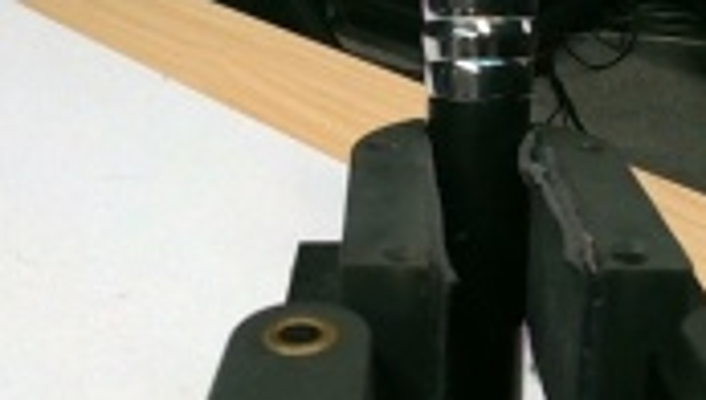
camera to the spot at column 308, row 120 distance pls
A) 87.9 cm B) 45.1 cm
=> B
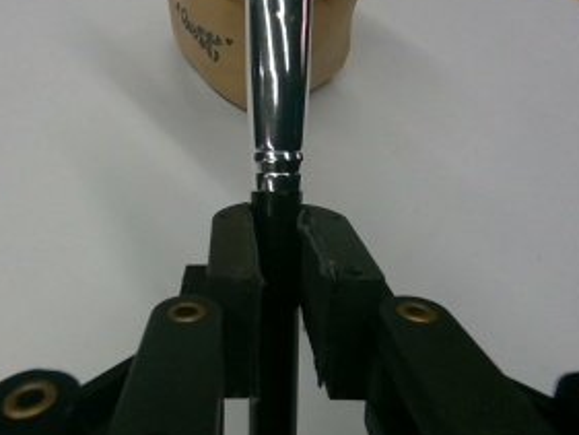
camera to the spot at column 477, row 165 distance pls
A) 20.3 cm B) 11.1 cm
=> A
